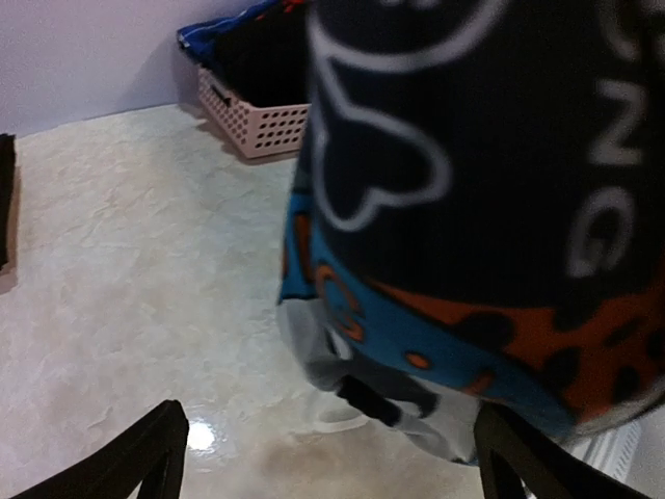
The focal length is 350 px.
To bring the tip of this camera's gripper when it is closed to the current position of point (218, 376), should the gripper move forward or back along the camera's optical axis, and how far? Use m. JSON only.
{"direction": "forward", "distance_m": 0.175}

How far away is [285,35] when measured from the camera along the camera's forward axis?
425mm

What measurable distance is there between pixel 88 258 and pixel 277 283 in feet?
0.646

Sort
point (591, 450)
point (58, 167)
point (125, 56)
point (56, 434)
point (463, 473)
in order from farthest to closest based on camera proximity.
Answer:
point (125, 56) → point (58, 167) → point (591, 450) → point (463, 473) → point (56, 434)

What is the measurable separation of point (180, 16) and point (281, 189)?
0.327m

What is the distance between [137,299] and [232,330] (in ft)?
0.305

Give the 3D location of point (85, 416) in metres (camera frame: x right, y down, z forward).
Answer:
(-0.189, 0.133, 0.206)

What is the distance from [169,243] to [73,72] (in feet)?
1.103

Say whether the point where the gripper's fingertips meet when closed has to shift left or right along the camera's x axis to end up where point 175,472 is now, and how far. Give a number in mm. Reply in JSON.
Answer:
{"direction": "left", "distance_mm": 45}

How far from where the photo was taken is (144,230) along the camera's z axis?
0.341 m

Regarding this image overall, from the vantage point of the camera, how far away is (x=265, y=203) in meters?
0.419

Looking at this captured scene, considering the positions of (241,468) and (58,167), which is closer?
(241,468)

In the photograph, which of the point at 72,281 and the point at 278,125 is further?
the point at 278,125

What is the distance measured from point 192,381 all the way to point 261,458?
0.083 metres

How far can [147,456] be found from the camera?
0.226 ft

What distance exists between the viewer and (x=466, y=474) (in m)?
0.258

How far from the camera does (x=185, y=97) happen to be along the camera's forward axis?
542mm

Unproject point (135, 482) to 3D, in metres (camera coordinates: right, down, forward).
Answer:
(-0.046, 0.057, 0.062)

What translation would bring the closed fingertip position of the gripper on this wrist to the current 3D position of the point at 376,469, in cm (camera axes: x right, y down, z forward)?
(3.8, 13.1, 15.5)

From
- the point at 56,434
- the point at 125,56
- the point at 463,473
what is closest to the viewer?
the point at 56,434

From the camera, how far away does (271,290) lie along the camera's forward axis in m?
0.339

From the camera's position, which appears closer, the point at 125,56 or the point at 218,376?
the point at 218,376

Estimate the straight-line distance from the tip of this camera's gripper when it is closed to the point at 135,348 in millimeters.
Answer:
236

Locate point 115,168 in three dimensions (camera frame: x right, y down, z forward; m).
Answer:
(-0.271, -0.095, 0.386)

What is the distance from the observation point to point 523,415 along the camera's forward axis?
0.251 feet

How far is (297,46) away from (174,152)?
224 mm

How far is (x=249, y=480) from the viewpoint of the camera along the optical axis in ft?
0.713
